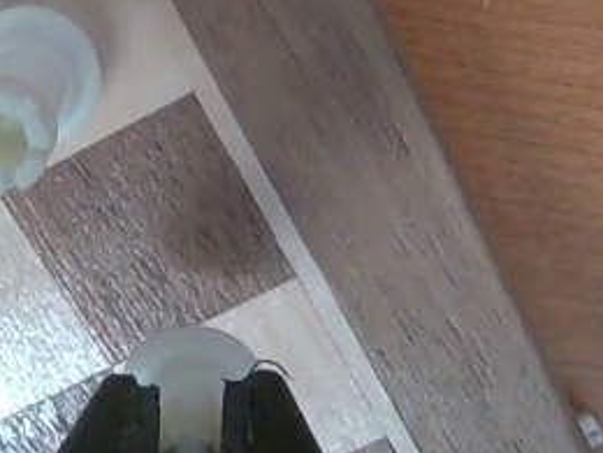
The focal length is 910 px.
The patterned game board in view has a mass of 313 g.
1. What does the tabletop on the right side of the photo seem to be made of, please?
It seems to be made of wood, or a material with a wood-grain finish.
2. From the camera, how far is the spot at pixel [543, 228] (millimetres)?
approx. 160 millimetres
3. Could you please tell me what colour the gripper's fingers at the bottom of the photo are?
Black
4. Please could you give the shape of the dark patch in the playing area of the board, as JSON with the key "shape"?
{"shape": "square"}
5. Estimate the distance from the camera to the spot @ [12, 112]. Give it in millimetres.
approx. 88 millimetres
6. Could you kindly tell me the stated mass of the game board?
313 g
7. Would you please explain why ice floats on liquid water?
Ice floats because water expands as it freezes, making ice less dense than liquid water.
